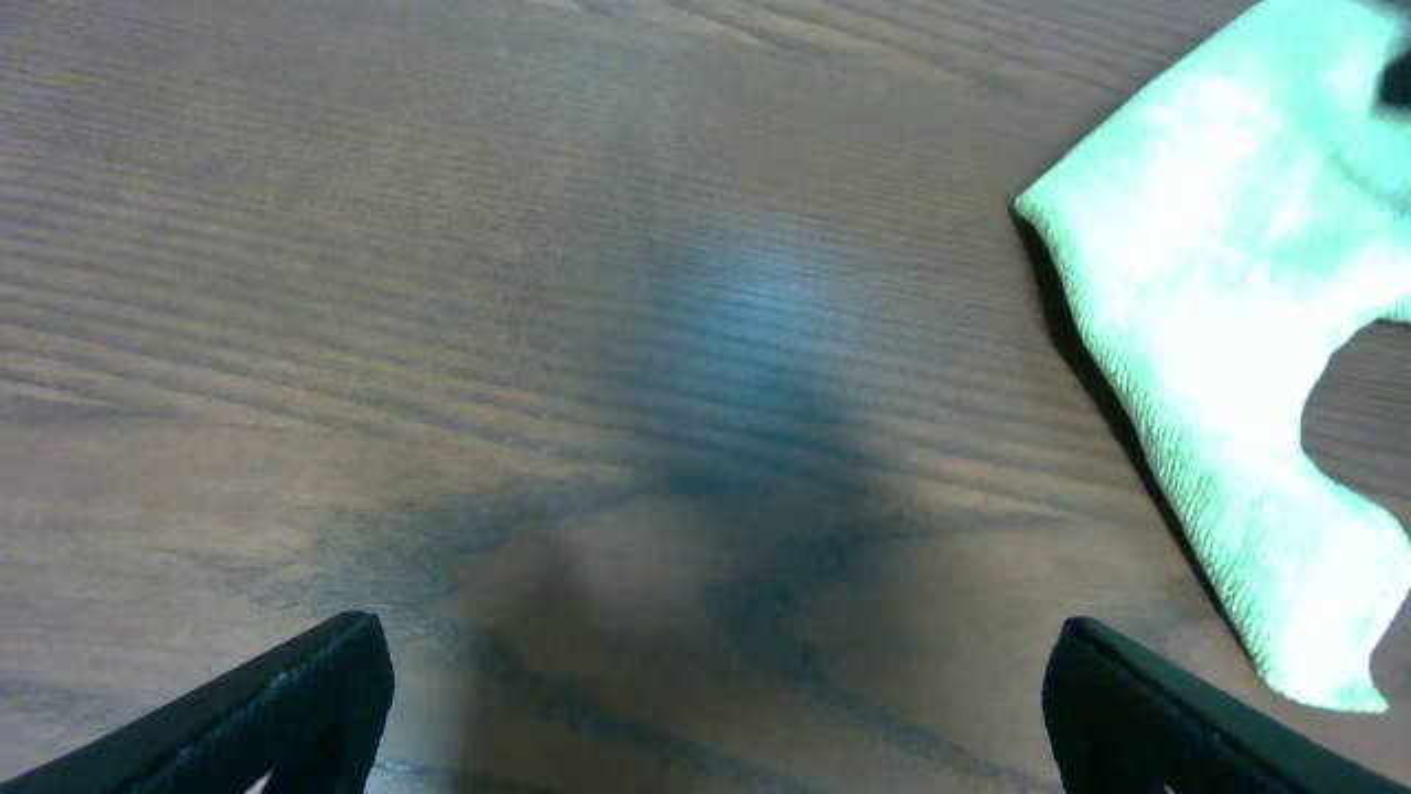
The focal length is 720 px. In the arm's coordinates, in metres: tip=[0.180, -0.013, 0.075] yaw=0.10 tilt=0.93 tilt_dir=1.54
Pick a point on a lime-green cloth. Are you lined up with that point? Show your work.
Lime-green cloth: pixel (1218, 217)
Going straight down, the gripper lands at: (643, 697)
Offset right in the picture: about 0.203 m
Offset up in the picture: about 0.168 m
Picture right, in the arm's axes = (cos(yaw), sin(yaw)) = (cos(0.10), sin(0.10)) = (0.995, 0.100)
Picture up, in the arm's axes = (-sin(yaw), cos(yaw)) = (-0.100, 0.995)
Move = offset right * picture right + offset up * picture up = 0.203 * (0.995, 0.100) + 0.168 * (-0.100, 0.995) = (0.185, 0.187) m
Goal = tip + move = (0.180, -0.013) + (0.185, 0.187) = (0.365, 0.174) m
Distance to move = sqrt(0.185^2 + 0.187^2) = 0.263 m
Lined up (within 0.02 m)? 0.263 >= 0.02, so no
